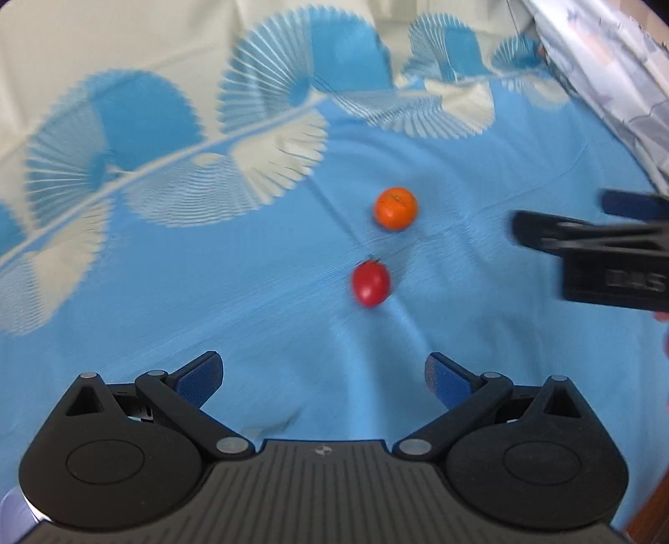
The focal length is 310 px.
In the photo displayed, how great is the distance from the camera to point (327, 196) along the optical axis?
291mm

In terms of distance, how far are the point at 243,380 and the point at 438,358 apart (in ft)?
0.45

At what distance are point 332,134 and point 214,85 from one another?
0.17 m

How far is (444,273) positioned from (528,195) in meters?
0.16

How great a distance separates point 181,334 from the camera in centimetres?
22.6

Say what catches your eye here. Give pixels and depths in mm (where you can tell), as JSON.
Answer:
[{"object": "blue cloth", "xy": [209, 293], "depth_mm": 244}, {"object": "pale patterned fabric", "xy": [606, 75]}, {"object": "red tomato", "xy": [370, 283], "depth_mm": 220}, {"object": "small orange", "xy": [395, 208], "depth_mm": 250}]

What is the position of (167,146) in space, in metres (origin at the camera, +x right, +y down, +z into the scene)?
(-0.206, -0.173, 0.339)

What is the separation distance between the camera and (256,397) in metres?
0.20

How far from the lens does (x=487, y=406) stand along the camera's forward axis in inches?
2.92

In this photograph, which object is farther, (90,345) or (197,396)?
(90,345)

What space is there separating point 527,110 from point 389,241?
0.38 metres

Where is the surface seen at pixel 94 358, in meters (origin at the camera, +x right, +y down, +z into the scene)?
(-0.208, 0.071, 0.216)

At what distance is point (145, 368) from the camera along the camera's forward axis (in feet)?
0.69

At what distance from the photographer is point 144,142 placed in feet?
1.05

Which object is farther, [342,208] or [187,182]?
[187,182]

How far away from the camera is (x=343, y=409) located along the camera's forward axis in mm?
189

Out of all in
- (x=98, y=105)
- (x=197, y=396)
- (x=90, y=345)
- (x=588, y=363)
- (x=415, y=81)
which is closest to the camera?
(x=197, y=396)

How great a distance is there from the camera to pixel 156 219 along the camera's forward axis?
11.71 inches
